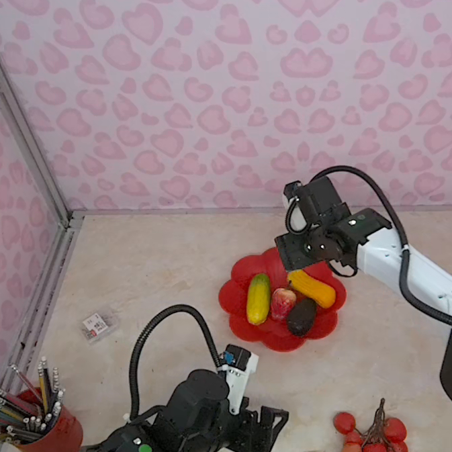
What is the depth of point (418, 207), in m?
1.261
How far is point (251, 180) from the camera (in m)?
1.204
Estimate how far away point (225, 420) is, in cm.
69.8
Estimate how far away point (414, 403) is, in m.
0.926
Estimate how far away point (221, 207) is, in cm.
126.1
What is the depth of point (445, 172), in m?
1.190
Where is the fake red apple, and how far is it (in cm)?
(281, 299), 101.4 cm
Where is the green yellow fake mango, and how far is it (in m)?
(257, 295), 1.018 m
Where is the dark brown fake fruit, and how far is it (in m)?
(301, 314), 0.992 m
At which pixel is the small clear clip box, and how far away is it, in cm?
(94, 327), 99.7 cm
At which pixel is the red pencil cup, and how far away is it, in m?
(67, 437), 0.803 m
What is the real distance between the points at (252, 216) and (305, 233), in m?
0.398
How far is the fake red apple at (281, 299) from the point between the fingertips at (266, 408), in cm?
26.1
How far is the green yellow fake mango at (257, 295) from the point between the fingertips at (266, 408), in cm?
26.9
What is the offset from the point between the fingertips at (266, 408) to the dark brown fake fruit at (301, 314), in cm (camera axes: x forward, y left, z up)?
18.5, -6.5, 12.8
